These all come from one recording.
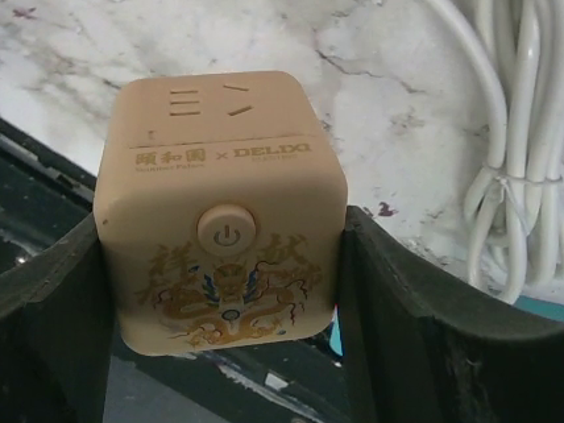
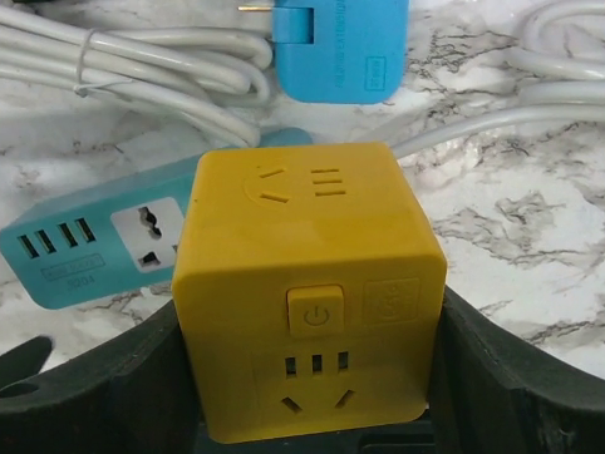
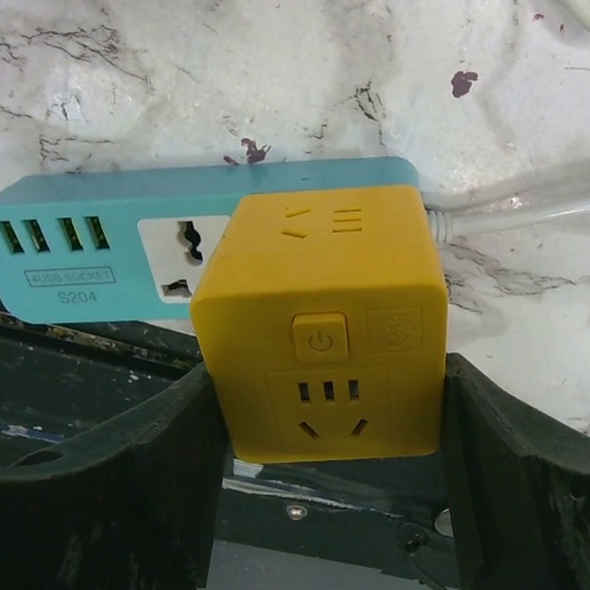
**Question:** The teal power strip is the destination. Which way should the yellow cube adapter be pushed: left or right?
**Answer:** left

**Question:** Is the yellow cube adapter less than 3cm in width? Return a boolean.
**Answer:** false

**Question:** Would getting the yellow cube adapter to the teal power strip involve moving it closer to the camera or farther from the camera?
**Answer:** farther

